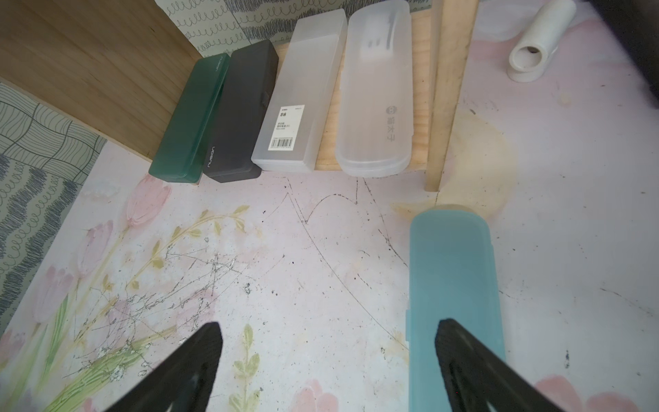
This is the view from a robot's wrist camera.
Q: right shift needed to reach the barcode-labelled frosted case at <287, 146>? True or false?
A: false
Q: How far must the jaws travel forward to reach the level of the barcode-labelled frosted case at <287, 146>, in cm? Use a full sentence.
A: The gripper's remaining advance to be level with the barcode-labelled frosted case at <287, 146> is 18.3cm.
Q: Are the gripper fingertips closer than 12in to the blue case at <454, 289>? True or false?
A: true
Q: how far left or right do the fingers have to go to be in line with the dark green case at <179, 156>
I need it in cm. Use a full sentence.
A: The arm's lateral step to align the jaws with the dark green case at <179, 156> is 19.7cm left.
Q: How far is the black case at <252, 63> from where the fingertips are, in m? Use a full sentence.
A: The separation between the fingertips and the black case at <252, 63> measures 0.337m.
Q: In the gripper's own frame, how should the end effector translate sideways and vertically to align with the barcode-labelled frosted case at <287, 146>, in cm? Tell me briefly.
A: It's 4.4cm left and 2.7cm up in the gripper's frame.
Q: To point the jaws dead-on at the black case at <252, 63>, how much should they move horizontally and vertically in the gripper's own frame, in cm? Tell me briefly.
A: The gripper should go 10.5cm left and 10.5cm up.
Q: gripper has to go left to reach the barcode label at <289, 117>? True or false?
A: true
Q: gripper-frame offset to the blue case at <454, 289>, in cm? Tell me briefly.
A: Move 11.9cm right, 7.8cm down and 9.8cm forward.
